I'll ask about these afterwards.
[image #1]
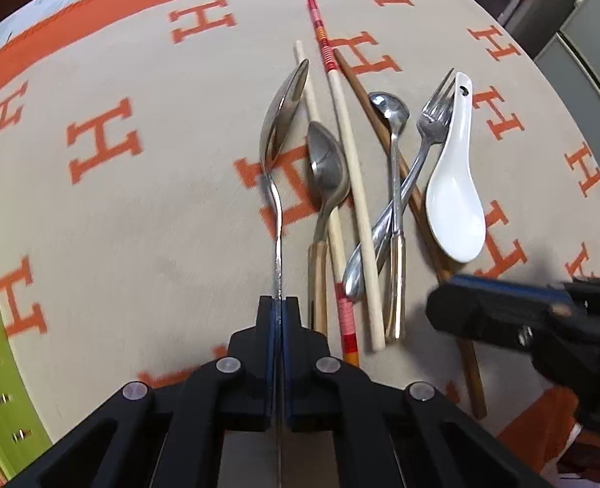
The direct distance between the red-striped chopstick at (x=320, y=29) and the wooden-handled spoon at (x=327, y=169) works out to 11.5 cm.
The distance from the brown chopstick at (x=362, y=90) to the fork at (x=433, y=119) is 4.8 cm.
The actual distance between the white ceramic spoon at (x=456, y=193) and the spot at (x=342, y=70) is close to 10.2 cm.
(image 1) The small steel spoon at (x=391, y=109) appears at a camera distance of 15.7 cm.
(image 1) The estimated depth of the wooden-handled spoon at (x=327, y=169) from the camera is 14.0 cm.
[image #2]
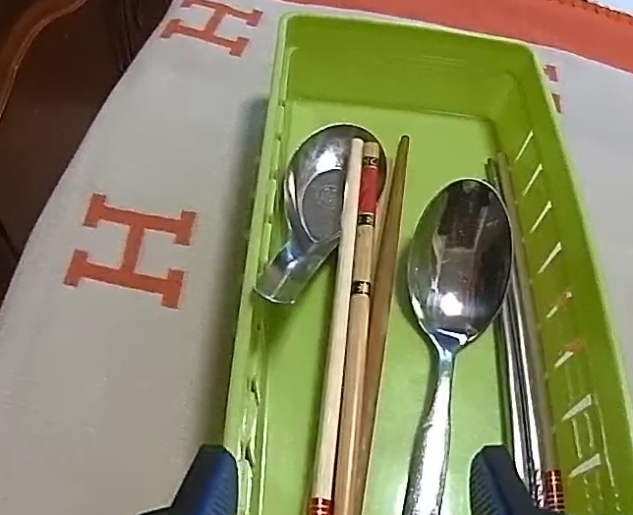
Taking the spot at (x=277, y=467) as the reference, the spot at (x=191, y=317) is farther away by 2.9 cm.
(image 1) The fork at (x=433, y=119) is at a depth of 16.3 cm.
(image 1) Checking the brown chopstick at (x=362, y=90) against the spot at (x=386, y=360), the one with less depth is the spot at (x=386, y=360).
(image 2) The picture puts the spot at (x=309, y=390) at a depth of 20.3 cm.
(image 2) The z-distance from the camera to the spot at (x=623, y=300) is 23.9 cm.
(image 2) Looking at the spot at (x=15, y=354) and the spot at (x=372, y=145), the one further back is the spot at (x=372, y=145).
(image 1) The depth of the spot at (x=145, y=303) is 12.5 cm.
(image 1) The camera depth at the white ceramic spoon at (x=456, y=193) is 15.0 cm.
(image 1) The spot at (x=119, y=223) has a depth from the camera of 13.1 cm.
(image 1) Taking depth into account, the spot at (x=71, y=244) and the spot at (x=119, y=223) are 3.1 cm apart.
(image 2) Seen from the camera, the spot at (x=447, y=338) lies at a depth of 20.9 cm.
